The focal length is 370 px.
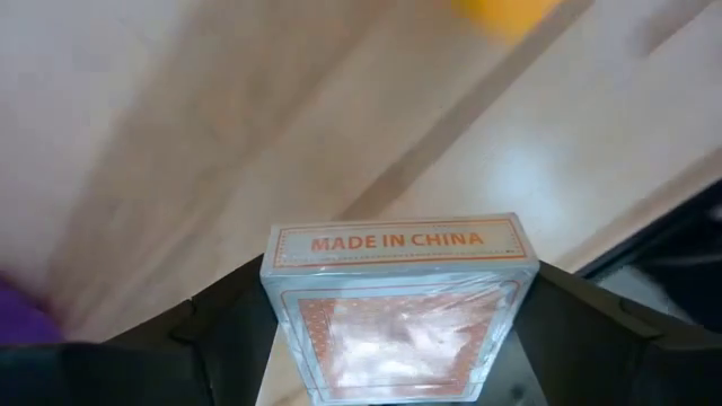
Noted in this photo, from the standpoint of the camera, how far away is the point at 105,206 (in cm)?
15.1

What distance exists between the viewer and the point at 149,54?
0.12 meters

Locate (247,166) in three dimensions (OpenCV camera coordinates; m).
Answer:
(-0.047, -0.016, 0.149)

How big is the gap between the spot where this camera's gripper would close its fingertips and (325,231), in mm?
28

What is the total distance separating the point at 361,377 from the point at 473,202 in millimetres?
97

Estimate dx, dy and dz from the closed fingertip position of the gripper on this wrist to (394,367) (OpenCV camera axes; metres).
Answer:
(0.000, 0.032, 0.006)

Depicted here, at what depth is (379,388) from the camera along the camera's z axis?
0.12 m

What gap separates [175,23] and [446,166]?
114mm

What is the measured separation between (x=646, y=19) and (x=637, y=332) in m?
0.13

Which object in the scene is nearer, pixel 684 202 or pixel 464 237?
pixel 464 237

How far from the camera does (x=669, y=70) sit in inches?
5.83

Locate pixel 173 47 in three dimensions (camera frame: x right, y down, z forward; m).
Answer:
(-0.062, -0.052, 0.119)

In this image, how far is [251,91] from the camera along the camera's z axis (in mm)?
131

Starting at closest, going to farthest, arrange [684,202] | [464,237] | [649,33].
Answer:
1. [464,237]
2. [649,33]
3. [684,202]

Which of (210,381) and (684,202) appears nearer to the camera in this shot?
(210,381)

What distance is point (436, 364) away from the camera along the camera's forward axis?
0.12 m

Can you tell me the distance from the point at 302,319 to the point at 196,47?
0.309 feet

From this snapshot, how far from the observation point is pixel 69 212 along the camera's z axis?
0.493ft

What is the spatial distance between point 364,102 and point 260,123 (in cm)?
4.1

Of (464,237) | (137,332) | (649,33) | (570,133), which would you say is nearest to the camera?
(137,332)

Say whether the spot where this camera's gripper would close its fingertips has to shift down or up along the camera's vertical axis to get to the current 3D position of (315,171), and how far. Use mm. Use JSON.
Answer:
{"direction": "up", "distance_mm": 34}

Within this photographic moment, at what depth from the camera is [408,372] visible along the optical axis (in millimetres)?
119

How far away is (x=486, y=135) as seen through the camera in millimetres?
155

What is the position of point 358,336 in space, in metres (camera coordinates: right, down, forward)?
(-0.001, 0.037, 0.103)

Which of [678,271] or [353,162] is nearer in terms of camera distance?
[353,162]

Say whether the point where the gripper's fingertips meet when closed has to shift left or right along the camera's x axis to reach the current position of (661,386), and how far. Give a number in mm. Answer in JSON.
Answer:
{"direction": "right", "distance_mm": 36}
